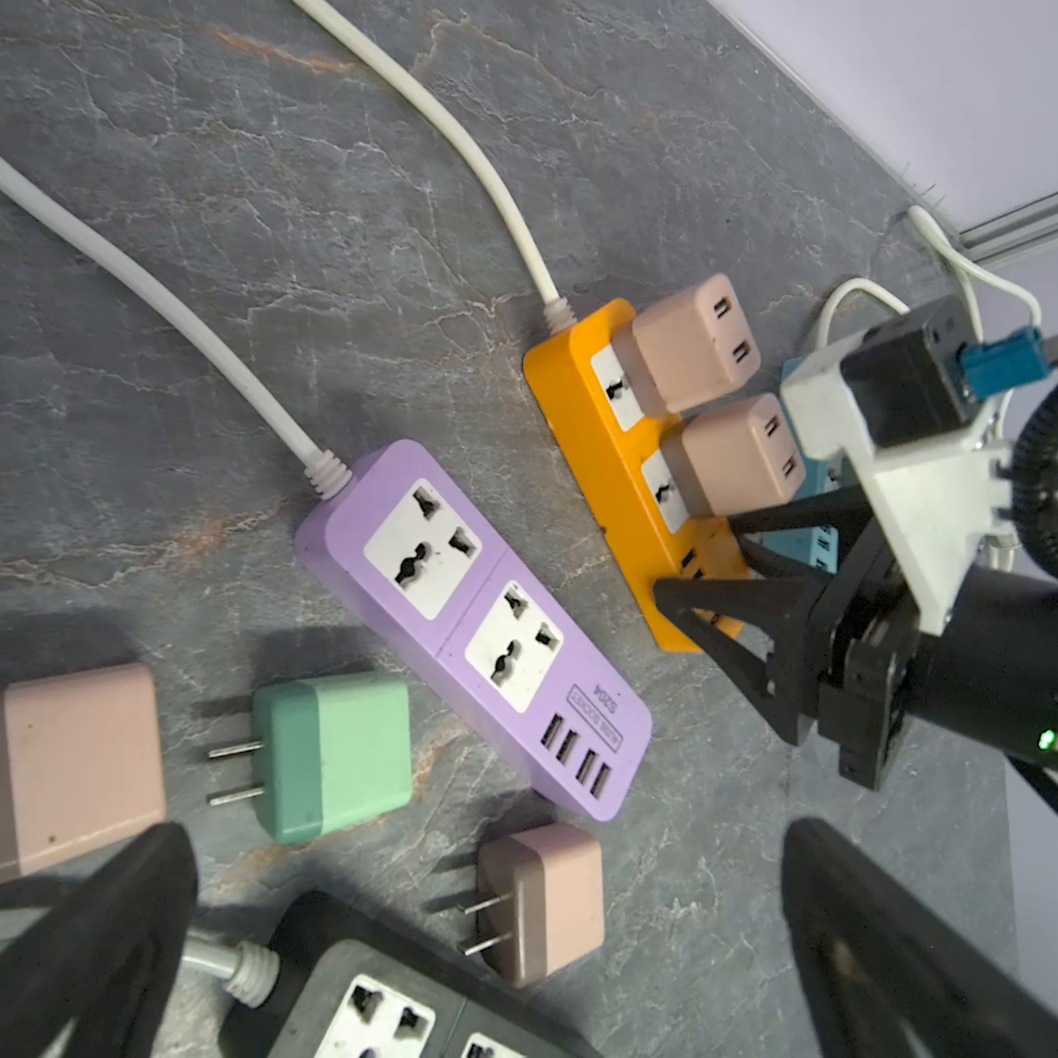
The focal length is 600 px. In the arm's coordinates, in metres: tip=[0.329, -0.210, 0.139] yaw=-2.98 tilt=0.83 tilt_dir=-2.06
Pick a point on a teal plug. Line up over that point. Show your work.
Teal plug: at (331, 729)
Where the gripper would land: (279, 753)
Gap right in the image ≈ 0.016 m
Gap up in the image ≈ 0.004 m
Image right, in the arm's axes = (cos(yaw), sin(yaw)) = (cos(-2.98), sin(-2.98)) = (-0.987, -0.161)
Image up, in the arm's axes = (-sin(yaw), cos(yaw)) = (0.161, -0.987)
Move = gap right × image right + gap up × image up = 0.016 × (-0.987, -0.161) + 0.004 × (0.161, -0.987) = (-0.015, -0.007) m
Goal = tip + move = (0.329, -0.210) + (-0.015, -0.007) = (0.314, -0.217) m
Distance to move = √((-0.015)² + (-0.007)²) = 0.017 m
Lined up before the move (within 0.02 m)? 0.017 < 0.02, so yes
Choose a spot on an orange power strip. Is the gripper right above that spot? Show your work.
Orange power strip: at (607, 443)
Where the gripper would land: (279, 753)
Gap right in the image ≈ 0.134 m
Gap up in the image ≈ 0.107 m
Image right, in the arm's axes = (cos(yaw), sin(yaw)) = (cos(-2.98), sin(-2.98)) = (-0.987, -0.161)
Image up, in the arm's axes = (-sin(yaw), cos(yaw)) = (0.161, -0.987)
Move = gap right × image right + gap up × image up = 0.134 × (-0.987, -0.161) + 0.107 × (0.161, -0.987) = (-0.115, -0.127) m
Goal = tip + move = (0.329, -0.210) + (-0.115, -0.127) = (0.214, -0.337) m
Distance to move = √((-0.115)² + (-0.127)²) = 0.171 m
Lined up (within 0.02 m)? 0.171 ≥ 0.02, so no
